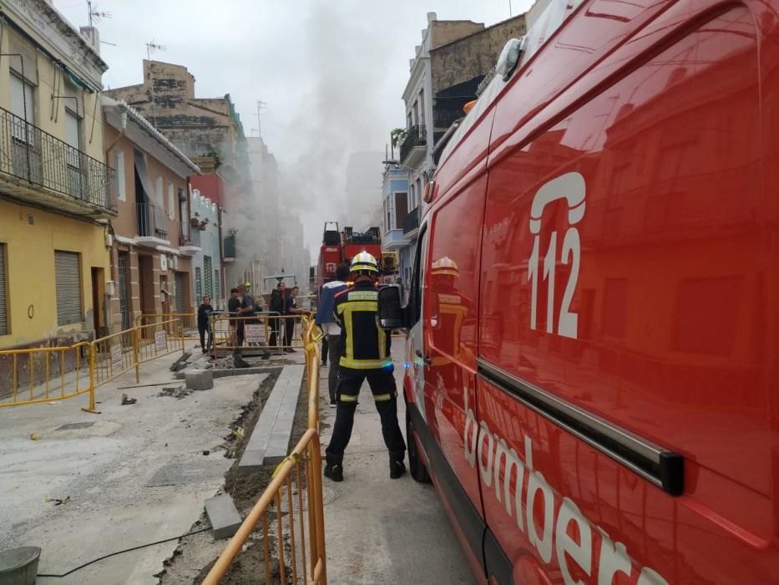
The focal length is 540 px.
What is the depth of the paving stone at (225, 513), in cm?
365.6
